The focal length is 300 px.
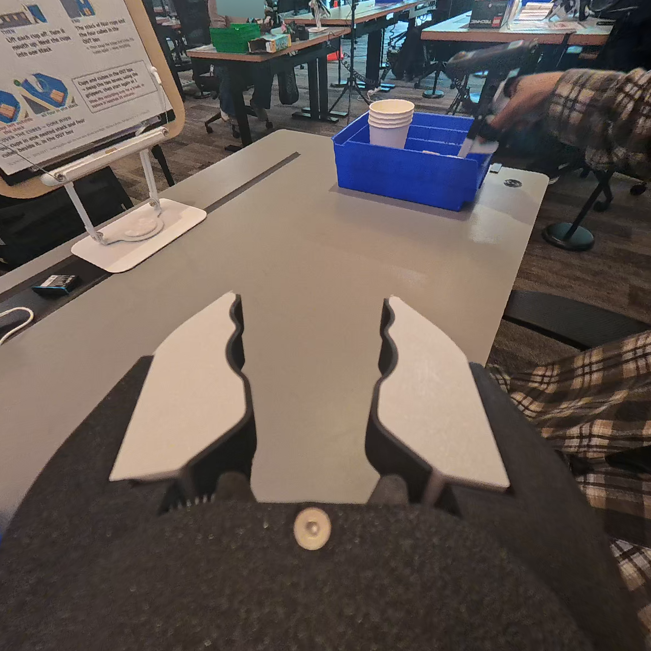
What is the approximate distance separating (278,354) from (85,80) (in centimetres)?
47.3

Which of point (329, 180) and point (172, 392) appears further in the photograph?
point (329, 180)

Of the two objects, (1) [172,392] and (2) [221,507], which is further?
(1) [172,392]

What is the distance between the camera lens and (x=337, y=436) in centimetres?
32.6

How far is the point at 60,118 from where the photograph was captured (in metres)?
0.40

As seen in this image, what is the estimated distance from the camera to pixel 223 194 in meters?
0.68

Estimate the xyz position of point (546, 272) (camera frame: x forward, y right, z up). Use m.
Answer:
(1.572, 1.106, 0.265)

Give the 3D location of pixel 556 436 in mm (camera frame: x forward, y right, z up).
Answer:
(335, 244, -119)

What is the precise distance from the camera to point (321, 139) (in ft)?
2.86

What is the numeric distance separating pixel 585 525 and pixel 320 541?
0.155ft

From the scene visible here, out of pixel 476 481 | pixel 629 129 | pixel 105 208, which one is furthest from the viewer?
pixel 105 208

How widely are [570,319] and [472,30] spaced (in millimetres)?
1652

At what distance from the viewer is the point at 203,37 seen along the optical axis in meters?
2.76

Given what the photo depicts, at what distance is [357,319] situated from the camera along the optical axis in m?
0.43

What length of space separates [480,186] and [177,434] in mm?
769

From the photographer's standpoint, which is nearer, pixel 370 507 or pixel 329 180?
pixel 370 507

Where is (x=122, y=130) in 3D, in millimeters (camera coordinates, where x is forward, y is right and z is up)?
(462, -323, 308)

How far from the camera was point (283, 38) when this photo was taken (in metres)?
2.02

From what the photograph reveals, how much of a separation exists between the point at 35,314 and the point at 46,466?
0.56 meters

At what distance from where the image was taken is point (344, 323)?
1.397ft

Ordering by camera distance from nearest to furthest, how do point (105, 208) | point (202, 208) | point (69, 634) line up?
1. point (69, 634)
2. point (202, 208)
3. point (105, 208)

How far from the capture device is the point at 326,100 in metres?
3.15

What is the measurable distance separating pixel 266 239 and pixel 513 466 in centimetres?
55.2
